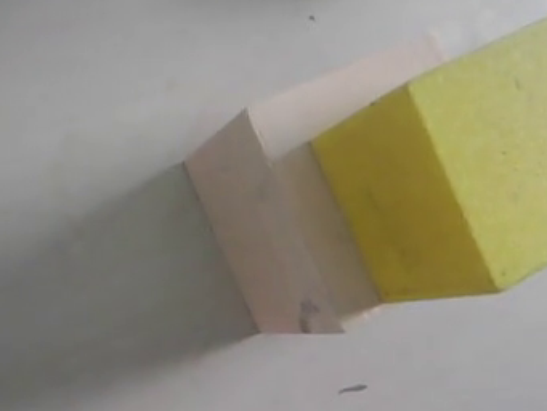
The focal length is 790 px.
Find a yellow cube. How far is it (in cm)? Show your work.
Position in the image: (498, 161)
Edge pixels: (439, 67), (533, 271)
Span in the image = sqrt((533 - 439)**2 + (271 - 67)**2) = 225 px
True span ~ 5.9 cm
Distance = focal length * true span / span in the image = 790 * 5.9 / 225 = 20.7 cm
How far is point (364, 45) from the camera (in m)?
0.355
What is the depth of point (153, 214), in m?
0.323
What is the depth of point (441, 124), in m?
0.203
